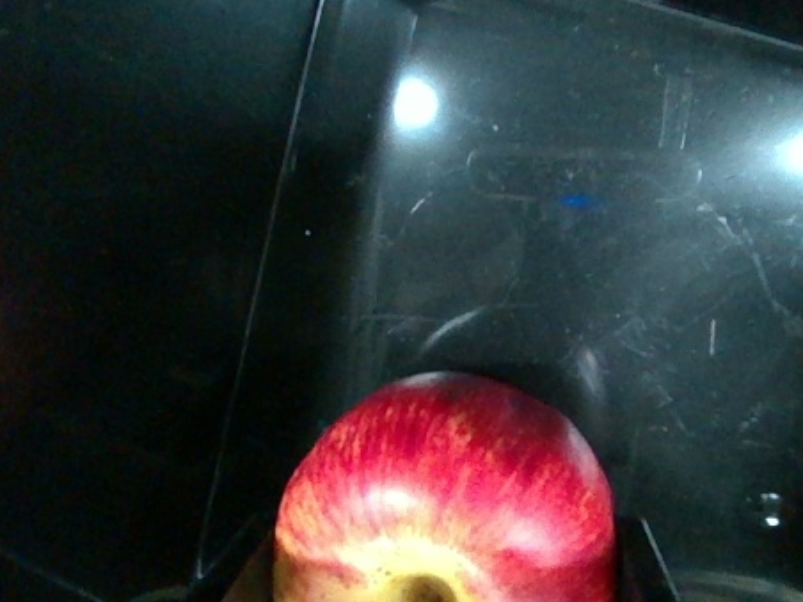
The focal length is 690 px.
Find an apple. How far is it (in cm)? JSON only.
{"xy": [446, 554], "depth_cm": 12.3}
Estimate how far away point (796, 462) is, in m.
0.18
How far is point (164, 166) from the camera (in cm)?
13.8
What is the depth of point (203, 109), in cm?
14.4
